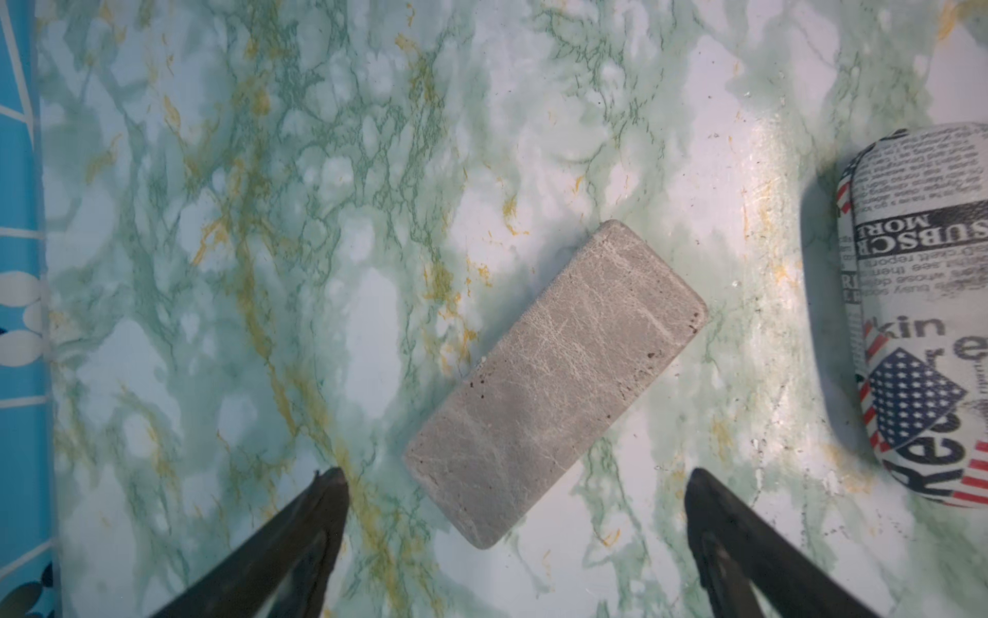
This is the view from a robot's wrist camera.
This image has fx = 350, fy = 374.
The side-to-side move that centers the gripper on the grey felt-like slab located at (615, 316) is 5.0cm to the right.
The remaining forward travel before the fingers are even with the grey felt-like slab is 8.1cm.
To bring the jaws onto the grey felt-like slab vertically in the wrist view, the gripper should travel 0.3cm up.
